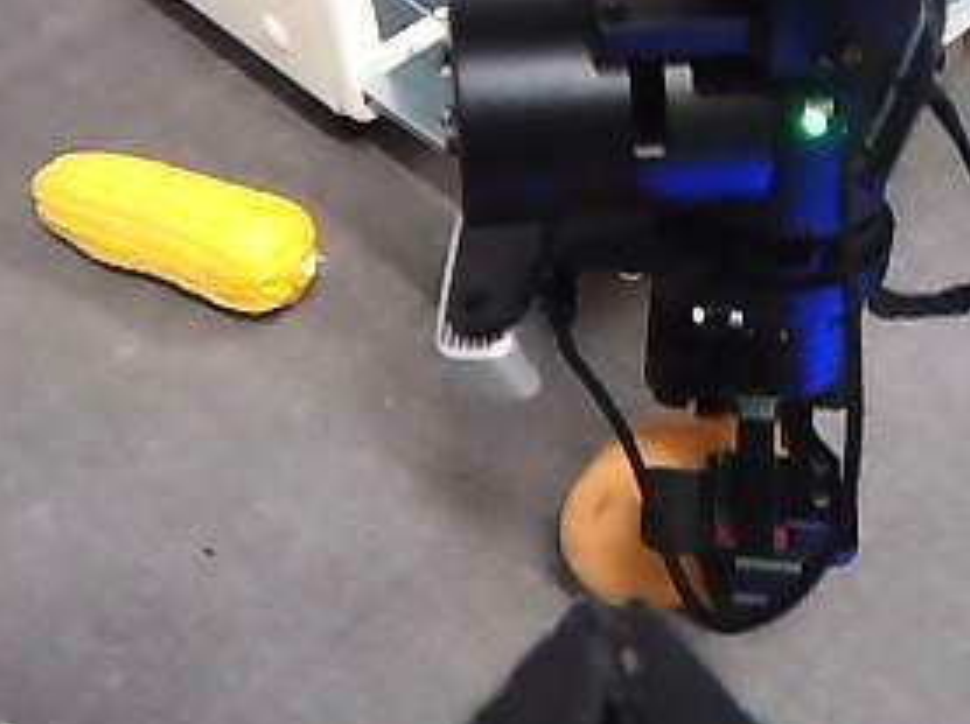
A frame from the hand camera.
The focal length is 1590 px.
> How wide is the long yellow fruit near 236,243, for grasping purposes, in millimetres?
Roughly 43 millimetres
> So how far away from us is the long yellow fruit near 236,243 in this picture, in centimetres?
Roughly 60.3 centimetres
